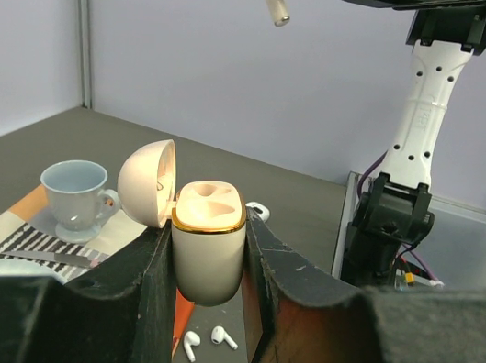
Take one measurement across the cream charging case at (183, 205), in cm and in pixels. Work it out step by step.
Actual span ≈ 5.1 cm
Opposite edges: (143, 147), (238, 284)
Apparent span = sqrt((238 - 143)^2 + (284 - 147)^2) = 167 px
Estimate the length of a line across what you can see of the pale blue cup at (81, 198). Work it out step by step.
Actual span ≈ 11.5 cm
Opposite edges: (71, 161), (93, 237)
Apparent span = sqrt((93 - 71)^2 + (237 - 161)^2) = 79 px
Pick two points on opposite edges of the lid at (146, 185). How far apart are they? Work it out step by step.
Actual span ≈ 2.4 cm
Opposite edges: (146, 145), (146, 225)
Apparent span = 225 - 145 = 80 px
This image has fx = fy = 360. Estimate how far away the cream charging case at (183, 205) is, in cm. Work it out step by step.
Depth = focal length * actual span / apparent span = 360 * 5.1 / 167 = 11.0 cm
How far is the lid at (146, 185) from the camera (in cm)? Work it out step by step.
Depth = focal length * actual span / apparent span = 360 * 2.4 / 80 = 10.8 cm
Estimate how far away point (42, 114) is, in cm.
89.0
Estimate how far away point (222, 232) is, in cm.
9.9
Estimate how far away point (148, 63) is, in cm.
89.6
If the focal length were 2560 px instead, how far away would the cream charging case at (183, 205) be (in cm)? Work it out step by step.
Depth = focal length * actual span / apparent span = 2560 * 5.1 / 167 = 78.2 cm
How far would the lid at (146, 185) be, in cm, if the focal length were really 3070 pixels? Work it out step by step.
Depth = focal length * actual span / apparent span = 3070 * 2.4 / 80 = 92.1 cm
